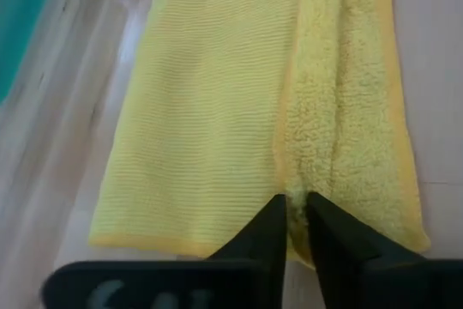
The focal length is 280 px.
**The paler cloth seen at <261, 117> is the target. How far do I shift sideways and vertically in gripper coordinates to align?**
It's 0.5 inches left and 1.1 inches up in the gripper's frame.

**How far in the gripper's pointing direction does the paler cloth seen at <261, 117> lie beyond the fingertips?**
About 1.3 inches along the axis.

